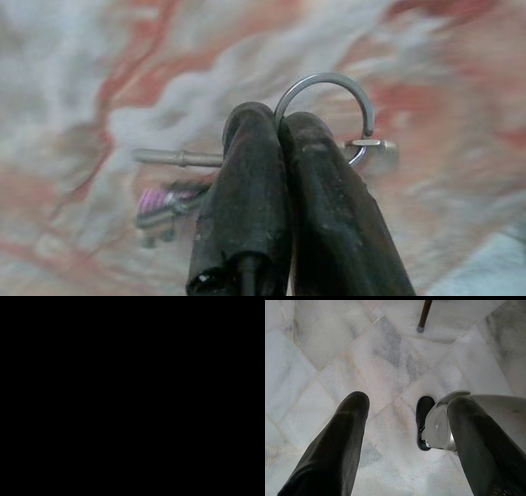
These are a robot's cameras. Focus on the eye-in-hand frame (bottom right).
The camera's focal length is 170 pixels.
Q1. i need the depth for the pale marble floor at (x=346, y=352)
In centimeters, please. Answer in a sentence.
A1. The range from the camera to the pale marble floor at (x=346, y=352) is 63.8 centimeters.

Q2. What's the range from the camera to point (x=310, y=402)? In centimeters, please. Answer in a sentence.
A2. Point (x=310, y=402) has a depth from the camera of 65.9 centimeters.

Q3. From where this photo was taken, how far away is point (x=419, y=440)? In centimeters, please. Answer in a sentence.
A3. Measured from the camera, point (x=419, y=440) is 59.7 centimeters away.

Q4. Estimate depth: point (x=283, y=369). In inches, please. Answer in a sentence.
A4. The distance from the camera to point (x=283, y=369) is 26.4 inches.

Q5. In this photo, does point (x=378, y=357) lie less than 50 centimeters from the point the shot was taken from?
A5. No

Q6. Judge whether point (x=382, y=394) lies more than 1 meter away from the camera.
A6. No

